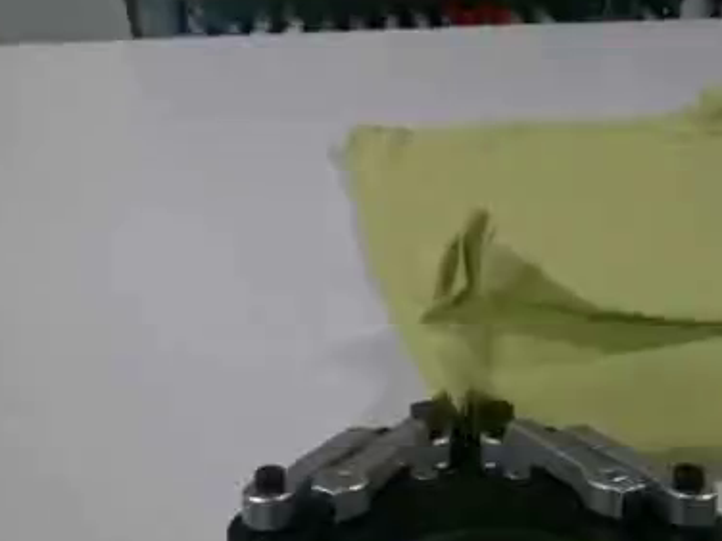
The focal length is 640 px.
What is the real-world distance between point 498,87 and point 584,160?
15.2cm

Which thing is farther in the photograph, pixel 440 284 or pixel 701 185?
pixel 701 185

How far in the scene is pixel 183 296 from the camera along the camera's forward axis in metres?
0.317

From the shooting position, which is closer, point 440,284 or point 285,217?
point 440,284

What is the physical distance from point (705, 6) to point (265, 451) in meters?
1.286

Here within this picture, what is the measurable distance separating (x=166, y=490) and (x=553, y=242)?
21.8 centimetres

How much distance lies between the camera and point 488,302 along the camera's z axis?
0.290 meters

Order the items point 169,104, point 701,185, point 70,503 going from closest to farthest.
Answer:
point 70,503
point 701,185
point 169,104

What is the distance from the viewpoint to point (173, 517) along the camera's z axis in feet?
0.728

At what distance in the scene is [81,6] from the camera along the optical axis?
1808 mm

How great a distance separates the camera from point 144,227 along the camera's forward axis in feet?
1.207

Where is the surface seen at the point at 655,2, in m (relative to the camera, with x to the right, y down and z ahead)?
(0.649, -0.590, 1.319)

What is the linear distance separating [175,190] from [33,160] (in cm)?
11.6

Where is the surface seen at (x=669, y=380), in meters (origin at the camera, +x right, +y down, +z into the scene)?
(0.125, 0.045, 0.248)

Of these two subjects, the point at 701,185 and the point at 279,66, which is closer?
the point at 701,185

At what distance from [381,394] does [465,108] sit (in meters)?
0.296

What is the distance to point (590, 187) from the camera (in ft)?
1.218

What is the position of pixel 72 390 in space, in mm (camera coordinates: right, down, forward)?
(-117, 49, 271)

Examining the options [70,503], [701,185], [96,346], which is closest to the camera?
[70,503]

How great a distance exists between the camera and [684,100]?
483mm

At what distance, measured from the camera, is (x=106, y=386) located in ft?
0.892

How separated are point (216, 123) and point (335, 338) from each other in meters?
0.254

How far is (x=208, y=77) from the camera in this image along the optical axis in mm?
552
